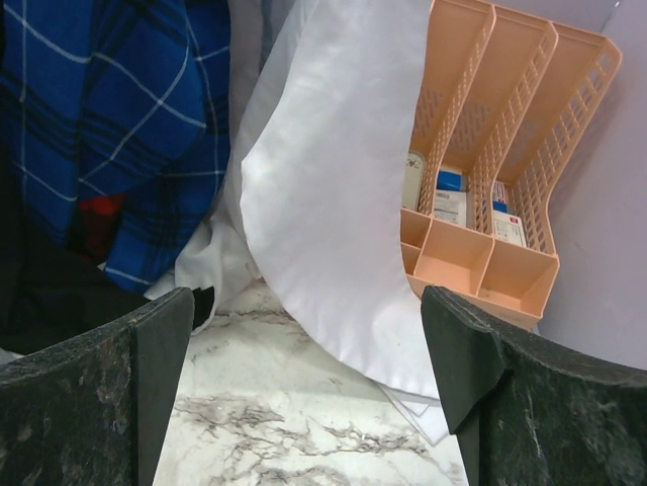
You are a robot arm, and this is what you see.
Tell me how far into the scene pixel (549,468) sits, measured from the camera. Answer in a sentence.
I'd say 7.1 centimeters.
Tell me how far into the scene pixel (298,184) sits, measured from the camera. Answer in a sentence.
I'd say 25.0 centimeters.
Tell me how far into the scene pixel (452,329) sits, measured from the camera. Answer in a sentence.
I'd say 11.6 centimeters.
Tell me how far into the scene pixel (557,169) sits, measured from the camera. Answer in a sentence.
I'd say 56.3 centimeters.
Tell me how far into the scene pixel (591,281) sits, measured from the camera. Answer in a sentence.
I'd say 49.6 centimeters.
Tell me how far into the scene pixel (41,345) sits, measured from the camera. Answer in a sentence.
I'd say 37.8 centimeters.
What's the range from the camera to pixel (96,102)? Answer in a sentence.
Pixel (96,102) sits about 29.7 centimeters away.
